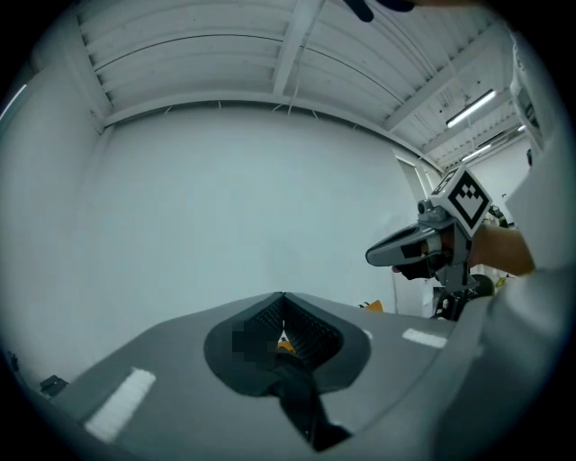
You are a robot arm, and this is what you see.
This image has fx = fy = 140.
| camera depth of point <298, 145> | 49.1 inches. |
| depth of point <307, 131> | 53.4 inches. |
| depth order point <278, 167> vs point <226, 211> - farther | Point <278, 167>. |
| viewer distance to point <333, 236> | 43.2 inches. |
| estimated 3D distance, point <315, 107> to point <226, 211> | 64.9 inches. |
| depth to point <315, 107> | 52.6 inches. |
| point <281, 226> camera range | 38.6 inches. |
